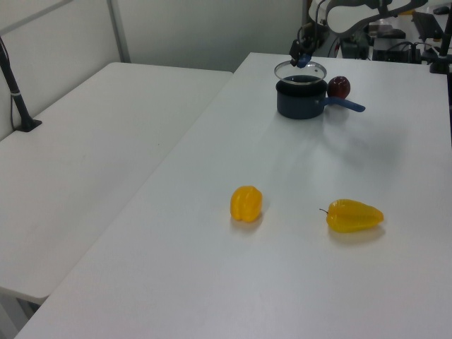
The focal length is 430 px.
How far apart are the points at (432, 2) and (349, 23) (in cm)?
18.6
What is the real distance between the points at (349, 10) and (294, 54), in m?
0.290
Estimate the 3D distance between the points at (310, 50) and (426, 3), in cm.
45.4
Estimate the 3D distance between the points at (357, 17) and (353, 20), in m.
0.011
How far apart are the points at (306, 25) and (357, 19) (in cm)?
23.5
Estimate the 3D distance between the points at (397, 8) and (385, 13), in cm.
2.8
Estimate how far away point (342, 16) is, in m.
1.061
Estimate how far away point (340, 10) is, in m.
1.060
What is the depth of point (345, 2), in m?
1.053
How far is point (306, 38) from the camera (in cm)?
127.9
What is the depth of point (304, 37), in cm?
128.4
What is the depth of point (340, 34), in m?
1.099
